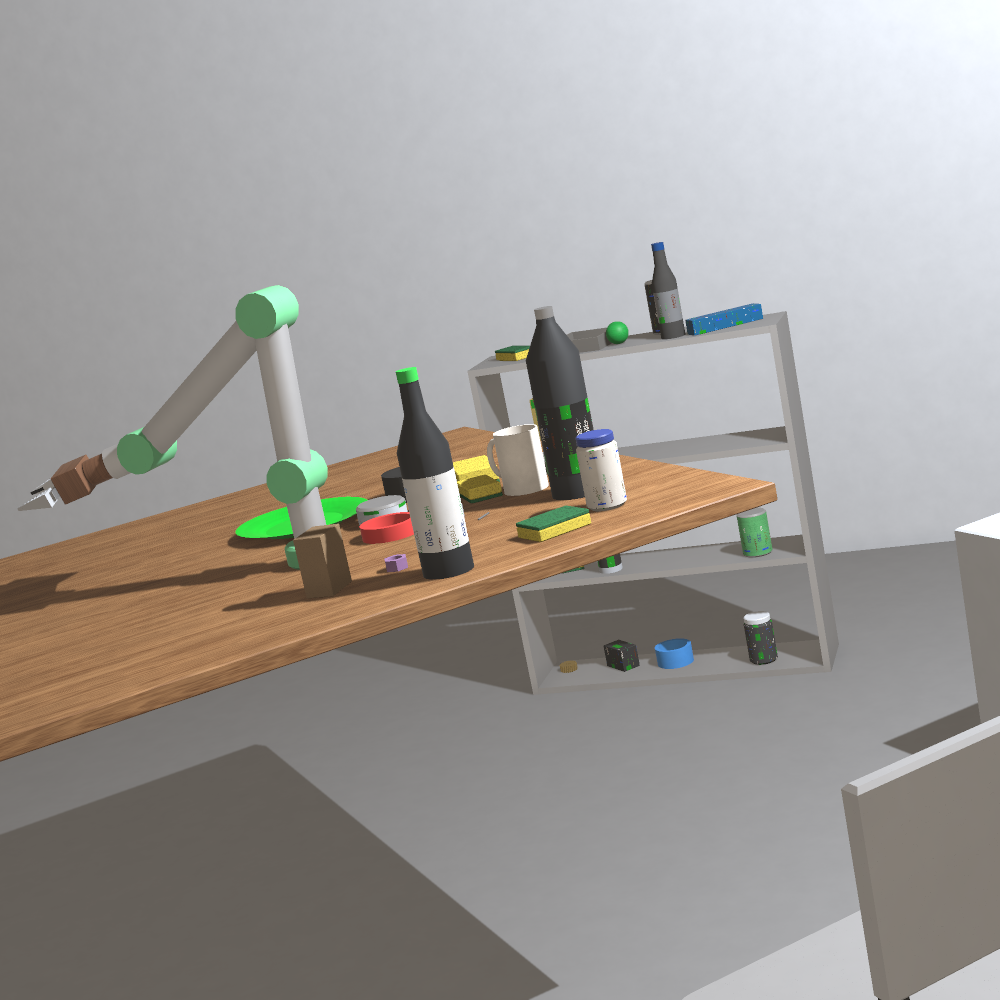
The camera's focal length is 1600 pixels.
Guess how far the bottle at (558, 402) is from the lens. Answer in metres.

roughly 2.56 m

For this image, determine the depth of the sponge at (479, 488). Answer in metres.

roughly 2.72 m

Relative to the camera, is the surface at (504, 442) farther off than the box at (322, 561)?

yes

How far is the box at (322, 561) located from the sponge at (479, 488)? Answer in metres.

roughly 0.48 m

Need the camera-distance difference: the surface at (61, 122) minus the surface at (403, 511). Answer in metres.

roughly 2.59 m

